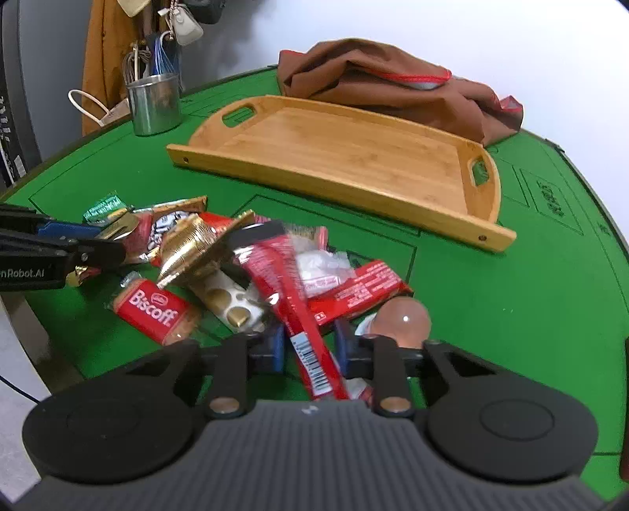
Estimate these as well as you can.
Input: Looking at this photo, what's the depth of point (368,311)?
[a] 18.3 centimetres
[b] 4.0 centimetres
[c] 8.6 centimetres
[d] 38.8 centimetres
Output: [a] 18.3 centimetres
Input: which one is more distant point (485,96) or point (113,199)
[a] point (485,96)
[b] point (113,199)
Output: [a] point (485,96)
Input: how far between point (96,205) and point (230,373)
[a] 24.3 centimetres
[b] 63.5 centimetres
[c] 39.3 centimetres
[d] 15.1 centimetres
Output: [a] 24.3 centimetres
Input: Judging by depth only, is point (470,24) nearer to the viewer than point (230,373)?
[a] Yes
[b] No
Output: [b] No
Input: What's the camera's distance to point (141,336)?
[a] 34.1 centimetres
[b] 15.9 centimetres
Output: [b] 15.9 centimetres
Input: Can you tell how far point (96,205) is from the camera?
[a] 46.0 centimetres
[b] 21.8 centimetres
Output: [b] 21.8 centimetres
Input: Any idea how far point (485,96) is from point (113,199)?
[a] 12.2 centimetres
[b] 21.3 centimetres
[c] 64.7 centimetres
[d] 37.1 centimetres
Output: [c] 64.7 centimetres
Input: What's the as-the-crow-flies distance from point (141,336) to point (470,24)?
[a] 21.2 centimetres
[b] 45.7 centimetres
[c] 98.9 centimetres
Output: [c] 98.9 centimetres
